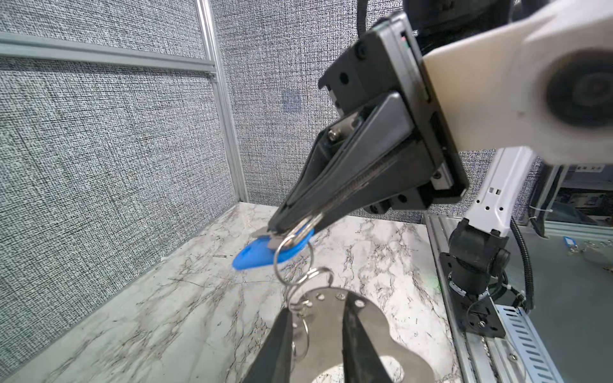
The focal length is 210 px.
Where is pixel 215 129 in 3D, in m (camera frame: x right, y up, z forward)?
(-0.373, 0.235, 0.797)

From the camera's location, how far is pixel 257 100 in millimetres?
764

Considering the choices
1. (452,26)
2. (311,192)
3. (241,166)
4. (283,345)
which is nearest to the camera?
(283,345)

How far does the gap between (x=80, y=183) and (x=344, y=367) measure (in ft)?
2.117

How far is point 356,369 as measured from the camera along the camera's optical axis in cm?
6.3

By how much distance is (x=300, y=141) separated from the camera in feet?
2.538

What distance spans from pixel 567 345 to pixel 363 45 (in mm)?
559

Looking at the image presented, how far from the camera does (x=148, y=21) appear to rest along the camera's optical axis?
547 millimetres

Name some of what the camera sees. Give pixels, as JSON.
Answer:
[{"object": "keyring", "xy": [307, 277]}, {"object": "blue key", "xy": [260, 257]}]

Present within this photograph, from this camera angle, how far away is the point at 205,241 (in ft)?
2.158

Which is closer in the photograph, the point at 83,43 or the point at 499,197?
the point at 499,197

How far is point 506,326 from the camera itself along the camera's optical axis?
1.265 feet

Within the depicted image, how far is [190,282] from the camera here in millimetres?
517

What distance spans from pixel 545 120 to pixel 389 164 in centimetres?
5.1

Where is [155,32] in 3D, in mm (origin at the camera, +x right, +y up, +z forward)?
(-424, 409, 566)

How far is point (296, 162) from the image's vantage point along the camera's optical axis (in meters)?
0.811

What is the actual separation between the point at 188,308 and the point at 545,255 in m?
0.857

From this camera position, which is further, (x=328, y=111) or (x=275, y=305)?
(x=328, y=111)
